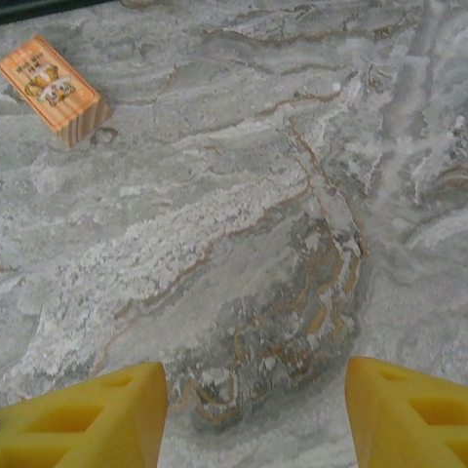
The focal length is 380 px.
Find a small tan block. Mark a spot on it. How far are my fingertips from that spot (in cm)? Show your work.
Where the fingertips would meet: at (256, 378), depth ≈ 9.3 cm
Small tan block: at (67, 102), depth ≈ 18.9 cm
Ahead = object depth - fingertip depth = 18.9 - 9.3 = 9.6 cm
Right of the fingertips ≈ -9.3 cm
Down from the fingertips ≈ -10.1 cm
Straight-line distance = √(ahead² + right² + down²) = √(9.6² + (-9.3)² + (-10.1)²) = 16.8 cm
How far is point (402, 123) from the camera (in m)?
0.190
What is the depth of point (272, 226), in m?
0.177
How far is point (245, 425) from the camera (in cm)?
15.1
